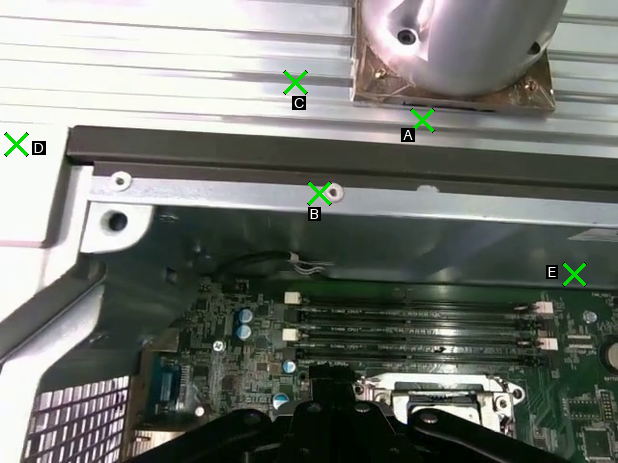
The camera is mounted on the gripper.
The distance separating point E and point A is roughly 158 mm.
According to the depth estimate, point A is 301 mm from the camera.
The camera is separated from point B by 93 mm.
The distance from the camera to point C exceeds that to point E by 102 mm.
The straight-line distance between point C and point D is 245 mm.
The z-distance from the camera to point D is 89 mm.
